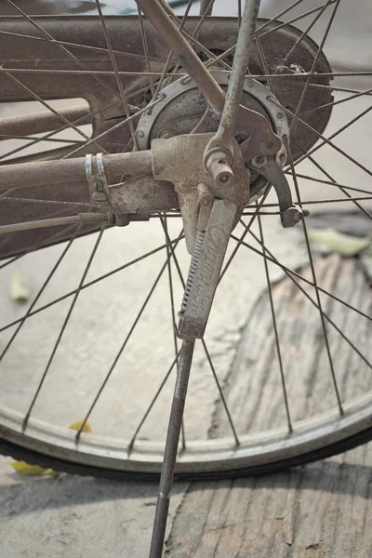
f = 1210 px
Which is the closer of the two, the brake arm or the point at <343, 340>?
Options: the brake arm | the point at <343, 340>
Answer: the brake arm
The point at <116, 167> nearer to the lens than the point at <362, 380>?
Options: Yes | No
Answer: Yes
Any idea how far the wheel hub at <202, 119> is from the brake arm at <280, 189>?
Options: 3 in | 2 in
Answer: 3 in
Camera-wise, the metal clamp or the point at <34, 79>, which is closer?
Options: the metal clamp | the point at <34, 79>
Answer: the metal clamp
How distant is the metal clamp at <97, 179> from the point at <34, 79>?
Options: 7 in | 4 in
Answer: 7 in
distance camera the wheel hub
Options: 35 in | 54 in
Answer: 35 in
